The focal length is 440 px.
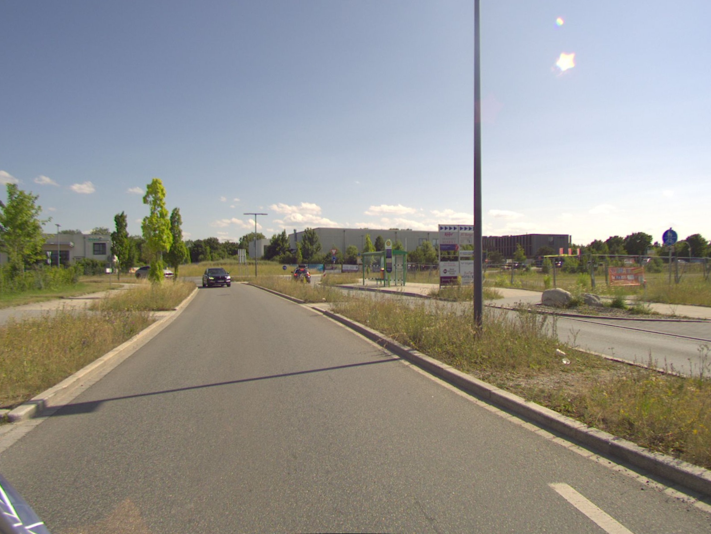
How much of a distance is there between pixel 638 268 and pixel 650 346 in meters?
17.6

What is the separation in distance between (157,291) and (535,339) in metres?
18.4

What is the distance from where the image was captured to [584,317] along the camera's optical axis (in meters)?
12.6

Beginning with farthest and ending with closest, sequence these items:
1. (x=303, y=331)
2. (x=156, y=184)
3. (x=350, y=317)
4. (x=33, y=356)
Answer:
(x=156, y=184), (x=350, y=317), (x=303, y=331), (x=33, y=356)

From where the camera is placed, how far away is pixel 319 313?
1407 cm

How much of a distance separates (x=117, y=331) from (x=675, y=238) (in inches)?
736

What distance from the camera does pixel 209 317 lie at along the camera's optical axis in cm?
1432

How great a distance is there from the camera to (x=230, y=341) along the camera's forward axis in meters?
9.07

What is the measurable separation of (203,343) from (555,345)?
660 centimetres

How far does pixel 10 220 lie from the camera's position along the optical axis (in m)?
26.1

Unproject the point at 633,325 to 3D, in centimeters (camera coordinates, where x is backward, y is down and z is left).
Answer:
(-1129, 144, -702)

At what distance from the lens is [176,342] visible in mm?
9314

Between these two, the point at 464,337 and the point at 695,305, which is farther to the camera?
the point at 695,305

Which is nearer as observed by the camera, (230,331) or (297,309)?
(230,331)

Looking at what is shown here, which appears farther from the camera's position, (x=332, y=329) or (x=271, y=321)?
(x=271, y=321)

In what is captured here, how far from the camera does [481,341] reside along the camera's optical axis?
663 centimetres

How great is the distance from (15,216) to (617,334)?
31526 mm

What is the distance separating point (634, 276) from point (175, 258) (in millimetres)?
29849

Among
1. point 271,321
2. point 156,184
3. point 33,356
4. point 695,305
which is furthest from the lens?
point 156,184

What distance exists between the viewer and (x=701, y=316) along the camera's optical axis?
1265 centimetres

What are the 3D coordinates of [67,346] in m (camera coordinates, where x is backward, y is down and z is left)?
(-7.38, 1.29, 4.83)

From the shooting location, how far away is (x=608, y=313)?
14064 millimetres

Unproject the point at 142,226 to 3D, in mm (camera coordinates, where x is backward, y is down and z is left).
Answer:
(-22793, -2054, 11022)
